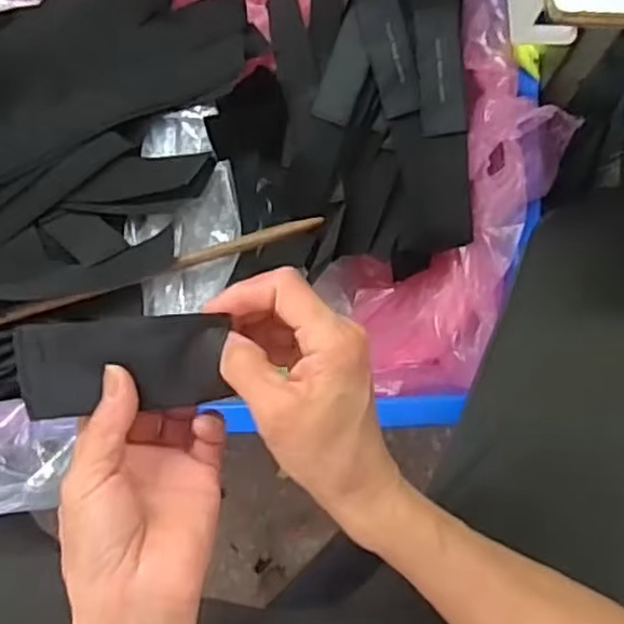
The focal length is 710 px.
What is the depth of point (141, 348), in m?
0.34
